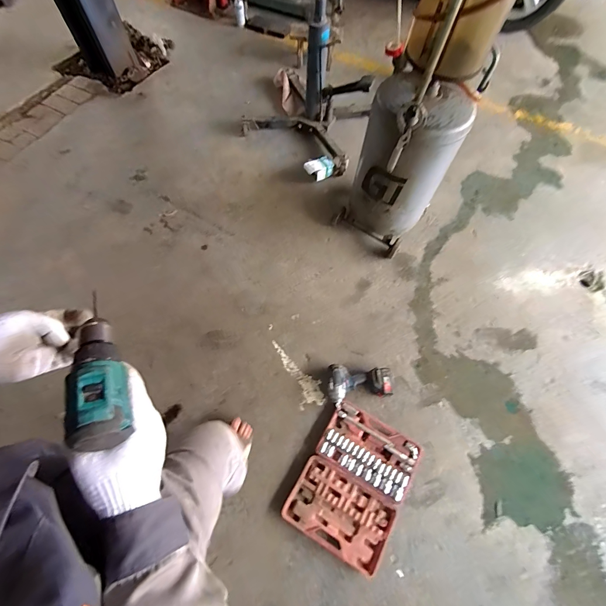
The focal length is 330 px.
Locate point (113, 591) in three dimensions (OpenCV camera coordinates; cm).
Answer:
(-17.3, 26.3, 29.7)

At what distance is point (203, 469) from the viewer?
62.2cm

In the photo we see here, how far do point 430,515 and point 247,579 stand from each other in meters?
0.711

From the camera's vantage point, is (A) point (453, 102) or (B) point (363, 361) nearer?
(A) point (453, 102)

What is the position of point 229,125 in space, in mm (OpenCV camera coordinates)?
(-472, -1142, 2096)

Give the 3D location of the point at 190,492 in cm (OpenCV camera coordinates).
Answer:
(-19.5, 33.1, 56.8)

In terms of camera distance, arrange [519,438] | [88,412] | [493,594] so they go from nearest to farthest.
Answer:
[88,412], [493,594], [519,438]

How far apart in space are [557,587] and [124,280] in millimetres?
2141

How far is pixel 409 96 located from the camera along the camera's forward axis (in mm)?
1134

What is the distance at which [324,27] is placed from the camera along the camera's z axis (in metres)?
1.599

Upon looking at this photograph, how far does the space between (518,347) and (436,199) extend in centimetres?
92.3

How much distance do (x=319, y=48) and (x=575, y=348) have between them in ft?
6.297

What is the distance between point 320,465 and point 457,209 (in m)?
1.546

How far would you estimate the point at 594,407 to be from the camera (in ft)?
4.641

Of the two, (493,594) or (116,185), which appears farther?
(116,185)

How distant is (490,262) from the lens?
1700mm

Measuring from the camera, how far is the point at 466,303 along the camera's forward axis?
160.6cm

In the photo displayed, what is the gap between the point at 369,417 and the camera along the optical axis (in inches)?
53.41

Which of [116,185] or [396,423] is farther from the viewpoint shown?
[116,185]

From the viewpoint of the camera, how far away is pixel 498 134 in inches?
83.42

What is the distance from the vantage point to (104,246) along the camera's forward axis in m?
1.656

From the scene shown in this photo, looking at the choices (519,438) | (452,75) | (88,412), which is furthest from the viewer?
(519,438)

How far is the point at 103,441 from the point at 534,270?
1.980 m
